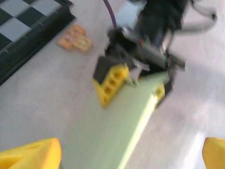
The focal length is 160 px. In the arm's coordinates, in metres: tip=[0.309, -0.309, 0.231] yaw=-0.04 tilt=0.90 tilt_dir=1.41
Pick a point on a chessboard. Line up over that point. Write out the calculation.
Chessboard: pixel (20, 22)
Where the gripper would land: (120, 153)
Error right in the picture ≈ -0.186 m
Error up in the picture ≈ 0.233 m
Picture right, in the arm's axes = (cos(yaw), sin(yaw)) = (cos(-0.04), sin(-0.04)) = (0.999, -0.040)
Picture up, in the arm's axes = (-sin(yaw), cos(yaw)) = (0.040, 0.999)
Move = error right × picture right + error up × picture up = -0.186 × (0.999, -0.040) + 0.233 × (0.040, 0.999) = (-0.176, 0.240) m
Target = tip + move = (0.309, -0.309) + (-0.176, 0.240) = (0.133, -0.069) m
Distance to move = √((-0.176)² + 0.240²) = 0.298 m
Lined up before the move (within 0.02 m)? 0.298 ≥ 0.02, so no
